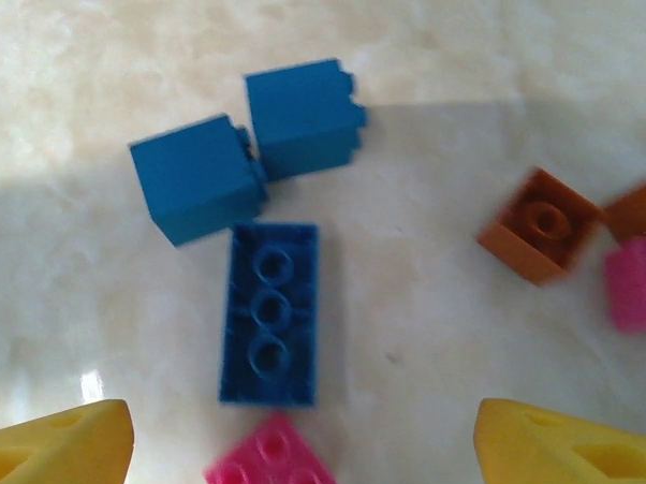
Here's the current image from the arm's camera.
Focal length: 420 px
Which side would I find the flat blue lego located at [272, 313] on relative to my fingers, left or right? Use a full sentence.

Relative to the gripper, the flat blue lego located at [272, 313] is on the left.

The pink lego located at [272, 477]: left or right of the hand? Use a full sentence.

In the photo, the pink lego located at [272, 477] is found to the left of the gripper.

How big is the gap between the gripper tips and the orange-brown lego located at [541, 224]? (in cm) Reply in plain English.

Straight-line range from the fingertips to the orange-brown lego located at [541, 224]: 12.5 centimeters.

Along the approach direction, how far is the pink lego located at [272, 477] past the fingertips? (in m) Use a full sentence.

Ignoring sideways offset, the pink lego located at [272, 477] is ahead of the fingertips along the gripper's axis by 0.020 meters.

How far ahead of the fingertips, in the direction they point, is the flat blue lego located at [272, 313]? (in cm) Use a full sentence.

Along the tool axis, the flat blue lego located at [272, 313] sits beyond the tool tip by 5.8 centimeters.

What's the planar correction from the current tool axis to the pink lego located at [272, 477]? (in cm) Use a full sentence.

To center the pink lego located at [272, 477] on the tool axis, the gripper moves 1.0 centimeters to the left and 4.5 centimeters down.

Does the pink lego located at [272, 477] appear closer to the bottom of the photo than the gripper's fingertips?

Yes.

